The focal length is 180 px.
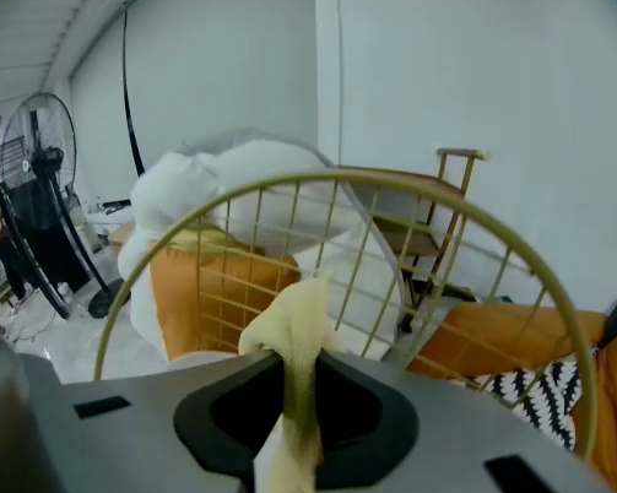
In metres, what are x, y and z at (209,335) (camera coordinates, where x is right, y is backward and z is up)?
(-0.230, -0.368, -0.203)

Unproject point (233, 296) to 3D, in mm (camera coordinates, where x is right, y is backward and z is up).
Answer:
(-162, -375, -107)

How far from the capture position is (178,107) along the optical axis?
3.246 feet

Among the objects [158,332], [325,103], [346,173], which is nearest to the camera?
[346,173]

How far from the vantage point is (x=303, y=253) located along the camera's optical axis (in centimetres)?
38.6

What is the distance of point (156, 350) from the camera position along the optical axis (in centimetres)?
68.1

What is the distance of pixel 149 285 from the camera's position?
442mm

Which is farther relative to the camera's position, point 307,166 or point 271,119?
point 271,119

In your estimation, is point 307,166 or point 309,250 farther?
point 309,250

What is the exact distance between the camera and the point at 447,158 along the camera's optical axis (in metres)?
0.648

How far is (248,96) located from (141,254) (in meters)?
1.022

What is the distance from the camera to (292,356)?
0.082 metres

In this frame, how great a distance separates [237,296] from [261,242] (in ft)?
0.428

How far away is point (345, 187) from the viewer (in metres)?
0.294

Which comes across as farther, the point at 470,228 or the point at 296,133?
the point at 296,133

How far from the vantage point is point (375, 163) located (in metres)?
0.783

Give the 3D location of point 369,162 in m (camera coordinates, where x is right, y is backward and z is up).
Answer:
(0.277, -0.788, 0.383)

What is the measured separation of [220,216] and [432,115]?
0.887 metres

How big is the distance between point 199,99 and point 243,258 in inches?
50.00

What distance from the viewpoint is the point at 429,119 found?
24.38 inches

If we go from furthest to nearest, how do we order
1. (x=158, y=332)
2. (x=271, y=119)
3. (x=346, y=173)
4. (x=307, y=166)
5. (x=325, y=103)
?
(x=271, y=119) > (x=325, y=103) > (x=158, y=332) > (x=307, y=166) > (x=346, y=173)

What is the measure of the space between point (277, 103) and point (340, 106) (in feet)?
1.327

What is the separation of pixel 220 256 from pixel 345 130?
737 millimetres
